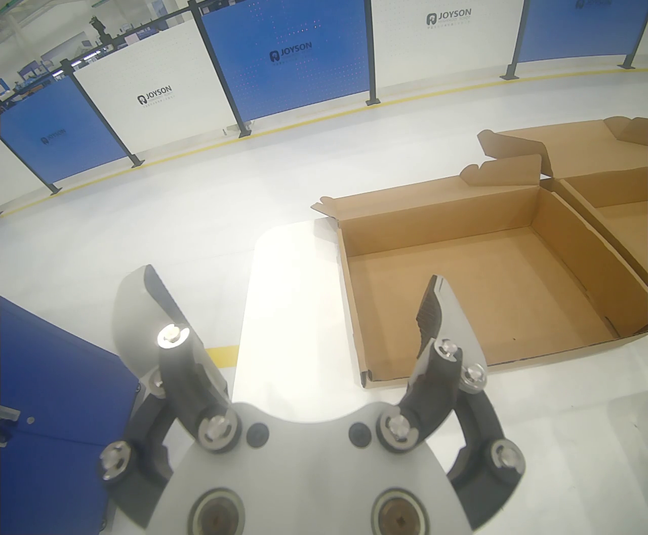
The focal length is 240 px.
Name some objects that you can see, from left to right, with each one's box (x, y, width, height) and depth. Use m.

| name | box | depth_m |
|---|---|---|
| white partition panel | [75, 20, 160, 133] | 2.409 |
| blue partition panel | [203, 0, 166, 121] | 2.263 |
| open cardboard box | [313, 155, 335, 232] | 0.322 |
| white partition panel | [372, 0, 151, 87] | 2.177 |

